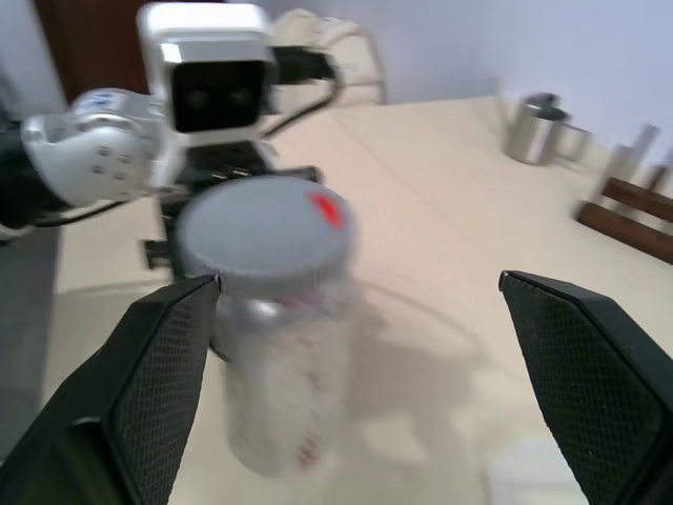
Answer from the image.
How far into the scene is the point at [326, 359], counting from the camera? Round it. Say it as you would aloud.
Five inches.
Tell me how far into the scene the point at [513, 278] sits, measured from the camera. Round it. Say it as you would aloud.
Four inches.
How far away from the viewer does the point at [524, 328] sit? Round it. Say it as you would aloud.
Four inches.
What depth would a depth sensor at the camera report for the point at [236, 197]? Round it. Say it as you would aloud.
Five inches.
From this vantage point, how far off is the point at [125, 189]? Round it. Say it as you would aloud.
Ten inches.
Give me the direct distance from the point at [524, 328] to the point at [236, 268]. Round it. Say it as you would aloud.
Three inches.
